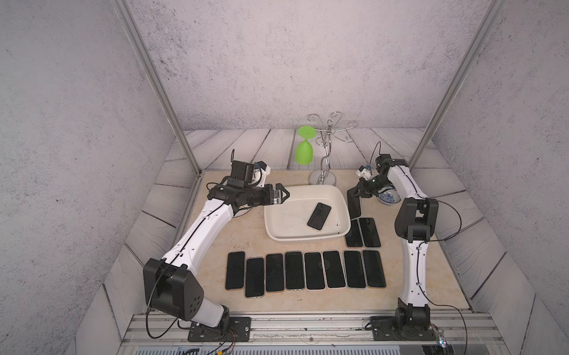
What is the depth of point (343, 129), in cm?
94.2
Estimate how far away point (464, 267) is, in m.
0.886
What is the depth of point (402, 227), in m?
0.656
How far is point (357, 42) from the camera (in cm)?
80.7
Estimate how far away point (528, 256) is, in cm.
64.5
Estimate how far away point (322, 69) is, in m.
0.879
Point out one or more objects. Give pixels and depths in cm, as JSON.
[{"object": "black phone", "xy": [255, 270], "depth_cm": 87.8}, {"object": "pink case phone under stack", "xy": [321, 210], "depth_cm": 105.7}, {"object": "phone with purple clear case", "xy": [235, 261], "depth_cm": 90.1}, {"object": "aluminium rail front frame", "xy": [460, 333], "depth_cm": 74.8}, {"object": "silver wire glass rack", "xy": [332, 127], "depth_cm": 94.1}]
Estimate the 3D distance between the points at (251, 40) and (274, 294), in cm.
92.8
